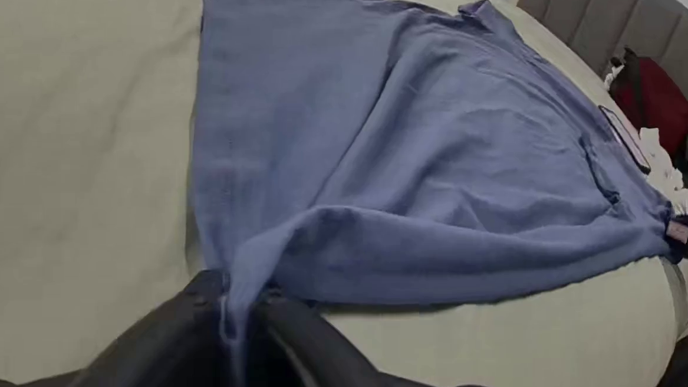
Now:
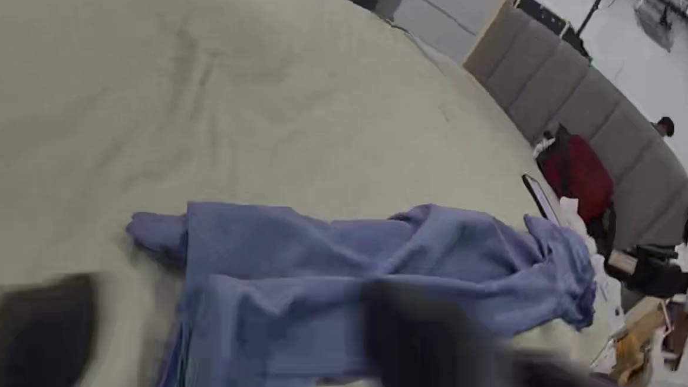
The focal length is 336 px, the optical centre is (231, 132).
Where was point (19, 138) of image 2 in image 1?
[9, 112]
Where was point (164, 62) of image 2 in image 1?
[168, 25]
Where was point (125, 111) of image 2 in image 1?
[120, 72]
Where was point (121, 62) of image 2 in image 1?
[121, 32]
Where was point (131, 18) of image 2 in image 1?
out of view
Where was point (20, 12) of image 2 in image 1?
[25, 9]
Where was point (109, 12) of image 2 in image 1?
out of view
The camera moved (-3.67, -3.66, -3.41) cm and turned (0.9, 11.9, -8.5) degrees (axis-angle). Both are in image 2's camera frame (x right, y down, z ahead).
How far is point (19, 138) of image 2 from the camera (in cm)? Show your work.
In image 1: (9, 112)
Lens distortion: too large to triangulate
Depth: about 18.1 cm
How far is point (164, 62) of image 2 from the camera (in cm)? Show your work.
In image 1: (168, 25)
Lens distortion: small
Corrected for the turn = (168, 25) rotated by (-0.9, -11.9, 8.5) degrees = (110, 11)
Parallax in x = 110 - 164 = -54 px
Pixels from centre = 110 - 231 = -121 px
Depth = (focal length * move right - pixels from centre * move ahead) / parallax = (336 * (-3.67) - (-121) * (-3.41)) / (-54) = (-1233.12 - 412.61) / (-54) = -1645.73 / (-54) = 30.5 cm
